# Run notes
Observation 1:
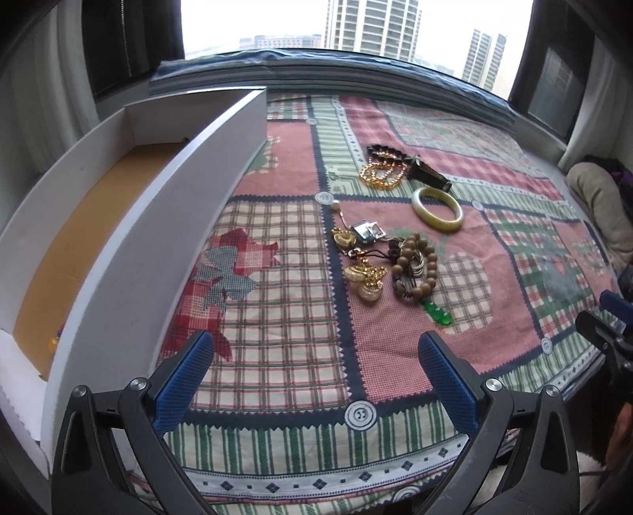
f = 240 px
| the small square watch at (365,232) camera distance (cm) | 26 |
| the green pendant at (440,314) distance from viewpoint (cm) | 21 |
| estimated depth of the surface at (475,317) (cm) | 21 |
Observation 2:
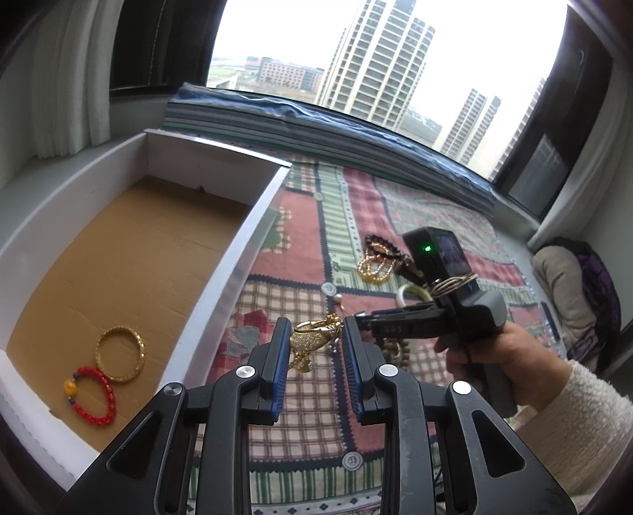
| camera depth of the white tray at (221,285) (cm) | 19 |
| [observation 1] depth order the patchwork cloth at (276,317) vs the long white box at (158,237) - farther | patchwork cloth |
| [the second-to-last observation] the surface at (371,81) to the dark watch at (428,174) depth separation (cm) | 21 |
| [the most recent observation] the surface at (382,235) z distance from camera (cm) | 49 |
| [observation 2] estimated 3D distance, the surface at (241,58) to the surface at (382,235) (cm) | 70 |
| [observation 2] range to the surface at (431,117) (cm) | 71 |
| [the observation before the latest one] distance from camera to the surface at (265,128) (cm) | 35 |
